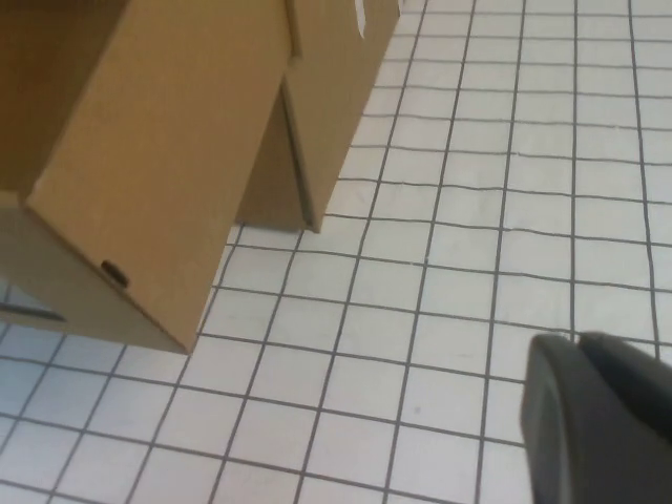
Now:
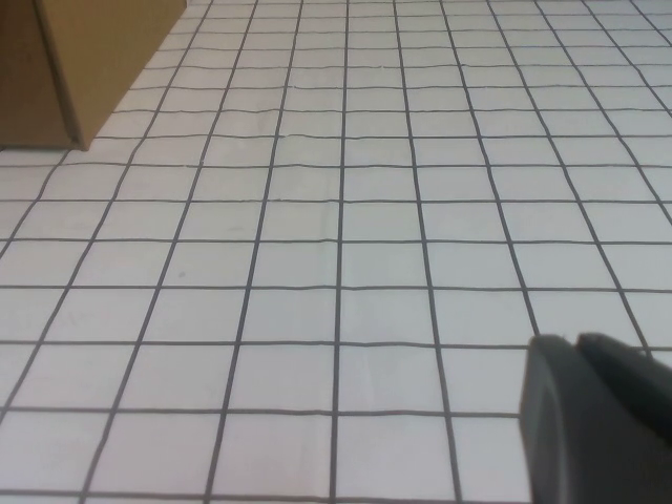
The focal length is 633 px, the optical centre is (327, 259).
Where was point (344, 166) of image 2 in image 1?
[575, 281]
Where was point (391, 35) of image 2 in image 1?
[626, 72]
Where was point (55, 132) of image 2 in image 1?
[293, 219]
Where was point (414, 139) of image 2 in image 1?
[652, 246]
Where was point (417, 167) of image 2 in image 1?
[655, 291]
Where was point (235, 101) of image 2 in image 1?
[456, 171]
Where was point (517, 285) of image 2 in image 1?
out of view
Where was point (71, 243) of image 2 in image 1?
[316, 354]
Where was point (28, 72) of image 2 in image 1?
[277, 178]
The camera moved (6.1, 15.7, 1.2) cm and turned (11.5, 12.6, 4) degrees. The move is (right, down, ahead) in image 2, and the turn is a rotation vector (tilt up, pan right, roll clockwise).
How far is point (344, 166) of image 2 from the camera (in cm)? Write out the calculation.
Match in image 1: (575, 281)
Lens distortion: small
Corrected for the turn = (575, 281) rotated by (-11.5, -12.6, -4) degrees = (434, 394)
Parallax in y = 394 - 166 = 228 px
Pixels from centre = 394 - 259 = 135 px
Depth = (focal length × move down - pixels from centre × move ahead) / parallax = (633 × 15.7 - 135 × 1.2) / 228 = (9938.1 - 162) / 228 = 9776.1 / 228 = 42.9 cm
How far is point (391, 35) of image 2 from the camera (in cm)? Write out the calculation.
Match in image 1: (626, 72)
Lens distortion: small
Corrected for the turn = (626, 72) rotated by (-11.5, -12.6, -4) degrees = (454, 199)
Parallax in y = 199 - 35 = 164 px
Pixels from centre = 199 - 259 = -60 px
Depth = (focal length × move down - pixels from centre × move ahead) / parallax = (633 × 15.7 - (-60) × 1.2) / 164 = (9938.1 - (-72)) / 164 = 10010.1 / 164 = 61.0 cm
